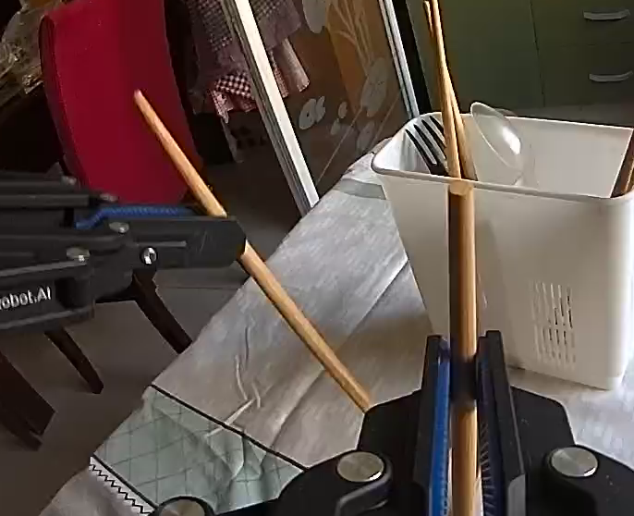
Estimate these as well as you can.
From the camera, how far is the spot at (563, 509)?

Its depth is about 70 mm.

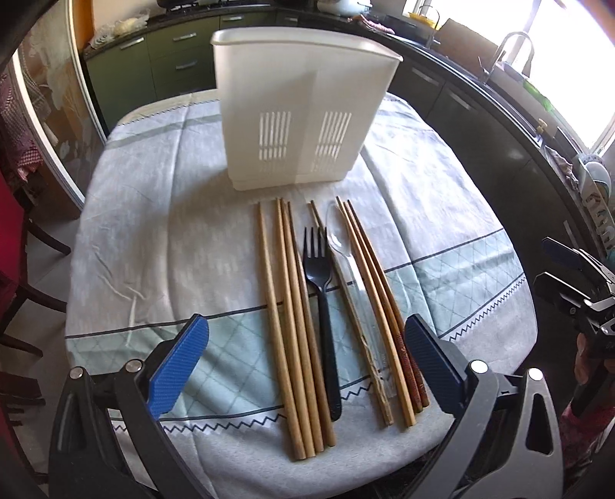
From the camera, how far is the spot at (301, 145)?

Its depth is about 203 mm.

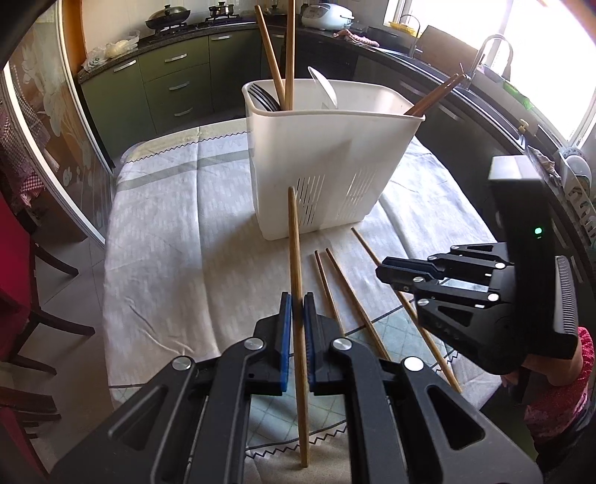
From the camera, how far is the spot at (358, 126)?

Its depth is about 145 mm.

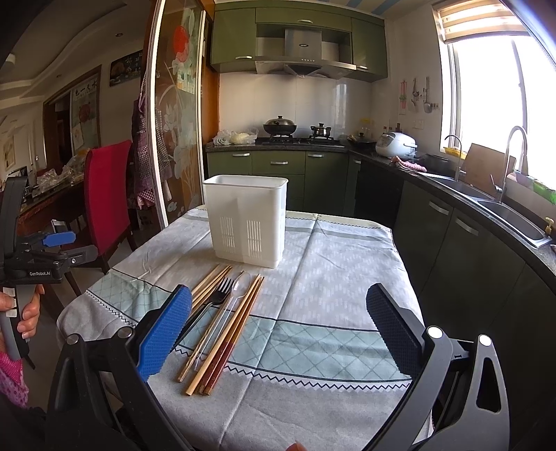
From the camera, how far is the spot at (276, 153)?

Its depth is about 1797 mm.

